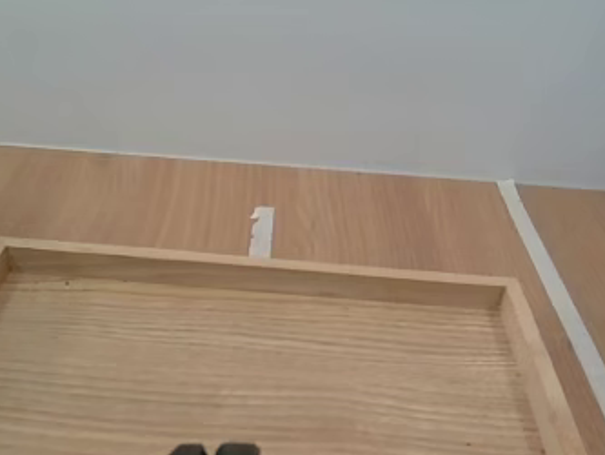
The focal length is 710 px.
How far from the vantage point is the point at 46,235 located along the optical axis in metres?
0.393

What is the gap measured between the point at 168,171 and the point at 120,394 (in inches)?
8.40

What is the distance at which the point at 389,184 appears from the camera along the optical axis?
0.478 metres

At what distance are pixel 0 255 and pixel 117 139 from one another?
16.5 cm

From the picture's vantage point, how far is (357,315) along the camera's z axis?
0.339m

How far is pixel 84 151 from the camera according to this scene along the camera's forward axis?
0.484 meters

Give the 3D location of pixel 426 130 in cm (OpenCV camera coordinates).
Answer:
(8.2, -6.4, 47.7)

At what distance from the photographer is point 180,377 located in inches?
11.57

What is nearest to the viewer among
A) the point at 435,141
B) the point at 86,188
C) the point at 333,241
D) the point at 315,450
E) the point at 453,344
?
the point at 315,450

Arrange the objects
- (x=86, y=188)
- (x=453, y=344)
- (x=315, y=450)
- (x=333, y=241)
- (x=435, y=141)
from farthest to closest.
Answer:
(x=435, y=141), (x=86, y=188), (x=333, y=241), (x=453, y=344), (x=315, y=450)

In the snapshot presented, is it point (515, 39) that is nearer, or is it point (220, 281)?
point (220, 281)

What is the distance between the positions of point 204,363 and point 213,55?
0.733ft

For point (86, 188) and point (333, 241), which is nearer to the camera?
point (333, 241)

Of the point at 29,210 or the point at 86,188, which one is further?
the point at 86,188

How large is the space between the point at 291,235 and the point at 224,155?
10.3 centimetres

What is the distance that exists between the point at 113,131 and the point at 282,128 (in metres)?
0.114

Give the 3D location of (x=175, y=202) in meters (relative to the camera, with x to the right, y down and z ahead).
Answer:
(-0.079, -0.014, 0.436)

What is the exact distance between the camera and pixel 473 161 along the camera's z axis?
1.600 ft

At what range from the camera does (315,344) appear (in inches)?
12.59

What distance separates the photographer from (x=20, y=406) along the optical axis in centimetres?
27.2

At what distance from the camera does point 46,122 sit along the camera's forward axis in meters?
0.477

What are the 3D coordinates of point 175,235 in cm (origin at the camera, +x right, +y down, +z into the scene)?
(-7.3, 0.5, 40.4)

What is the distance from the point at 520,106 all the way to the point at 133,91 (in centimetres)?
25.2
